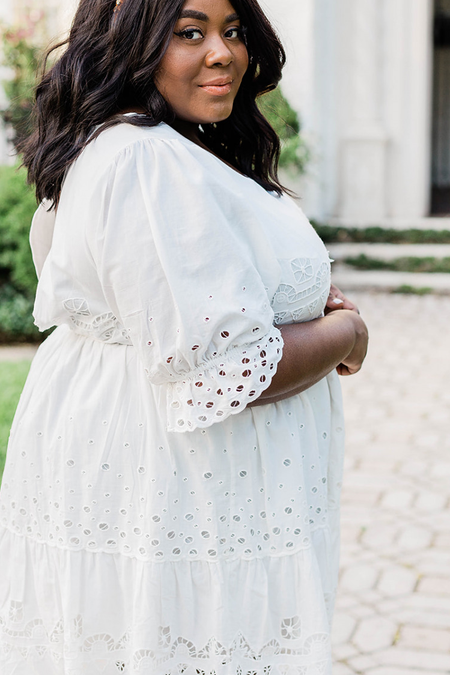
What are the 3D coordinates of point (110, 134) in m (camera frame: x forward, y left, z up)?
(1.51, 0.19, 0.33)

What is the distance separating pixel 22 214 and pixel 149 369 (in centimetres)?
614

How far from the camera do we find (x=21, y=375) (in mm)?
6146

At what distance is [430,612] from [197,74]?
2.36 meters

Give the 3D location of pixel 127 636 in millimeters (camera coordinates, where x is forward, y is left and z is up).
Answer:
(1627, 169, -515)

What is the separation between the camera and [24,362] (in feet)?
21.8

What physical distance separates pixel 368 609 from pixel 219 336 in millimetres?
2176

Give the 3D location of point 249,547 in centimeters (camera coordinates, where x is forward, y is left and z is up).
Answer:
(161, -4, -36)

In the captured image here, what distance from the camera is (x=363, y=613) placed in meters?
3.31

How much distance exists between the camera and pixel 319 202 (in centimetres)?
1056

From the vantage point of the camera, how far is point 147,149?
1457 millimetres

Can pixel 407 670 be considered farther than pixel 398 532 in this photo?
No

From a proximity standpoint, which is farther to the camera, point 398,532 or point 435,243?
point 435,243

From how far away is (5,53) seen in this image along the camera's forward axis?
1042 cm

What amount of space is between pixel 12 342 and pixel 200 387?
6297mm

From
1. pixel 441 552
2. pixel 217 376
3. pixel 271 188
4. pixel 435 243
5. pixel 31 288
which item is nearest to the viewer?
pixel 217 376

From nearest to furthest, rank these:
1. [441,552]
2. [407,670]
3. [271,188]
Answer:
[271,188] < [407,670] < [441,552]

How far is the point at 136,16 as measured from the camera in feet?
5.01

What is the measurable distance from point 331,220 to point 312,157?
893 millimetres

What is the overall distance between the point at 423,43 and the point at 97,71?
9531 millimetres

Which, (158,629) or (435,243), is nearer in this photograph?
(158,629)

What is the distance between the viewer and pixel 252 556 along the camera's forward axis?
63.5 inches

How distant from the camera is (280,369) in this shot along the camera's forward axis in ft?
5.07
